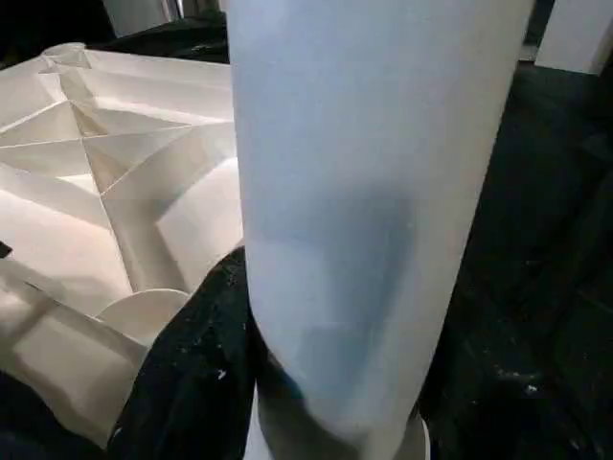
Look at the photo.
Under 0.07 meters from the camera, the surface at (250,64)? Yes
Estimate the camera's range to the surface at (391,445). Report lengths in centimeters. About 7.9 centimeters
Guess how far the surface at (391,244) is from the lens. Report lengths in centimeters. About 5.3 centimeters
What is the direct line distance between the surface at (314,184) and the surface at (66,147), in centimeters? About 38.2 centimeters
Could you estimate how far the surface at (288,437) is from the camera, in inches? About 3.1 inches
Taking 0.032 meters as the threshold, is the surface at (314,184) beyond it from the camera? Yes
